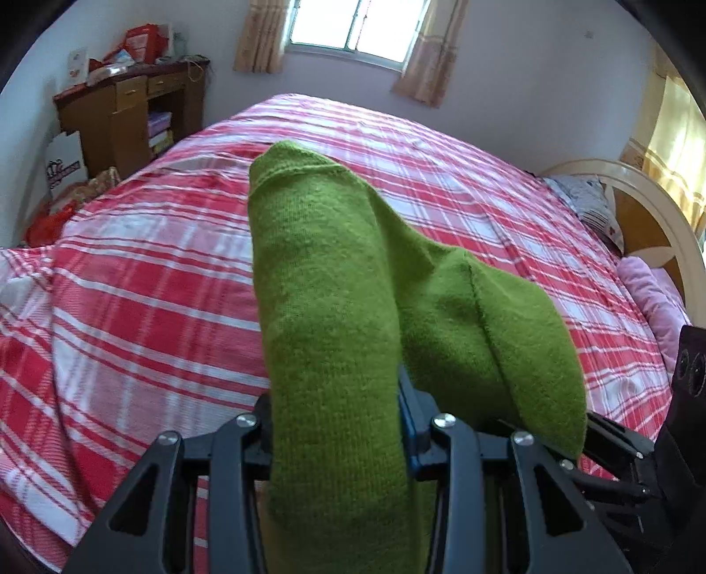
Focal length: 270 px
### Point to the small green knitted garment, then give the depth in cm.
344,309, 9 cm

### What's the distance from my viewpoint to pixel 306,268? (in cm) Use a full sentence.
Pixel 306,268 has a depth from the camera of 10 cm.

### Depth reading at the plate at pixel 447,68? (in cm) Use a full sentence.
I can't tell, because I don't see any plate.

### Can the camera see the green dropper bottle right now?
no

